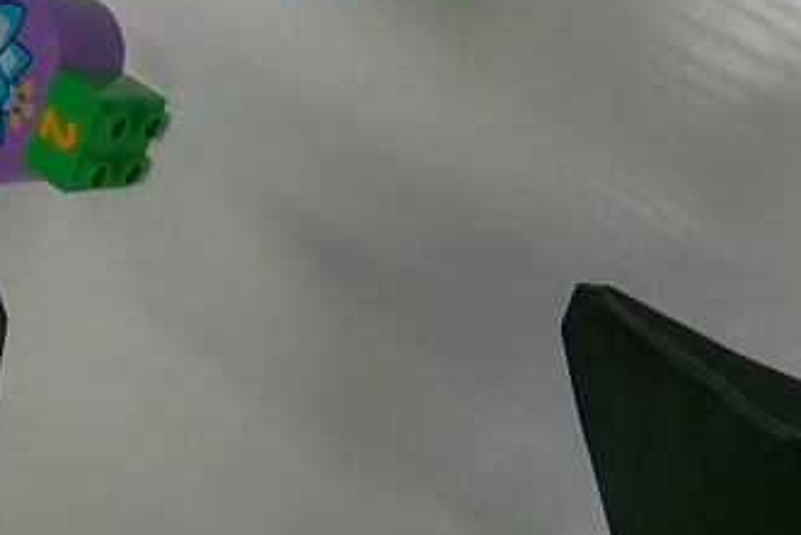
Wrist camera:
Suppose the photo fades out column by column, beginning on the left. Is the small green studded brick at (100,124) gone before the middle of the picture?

yes

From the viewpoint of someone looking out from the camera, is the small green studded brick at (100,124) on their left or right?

left

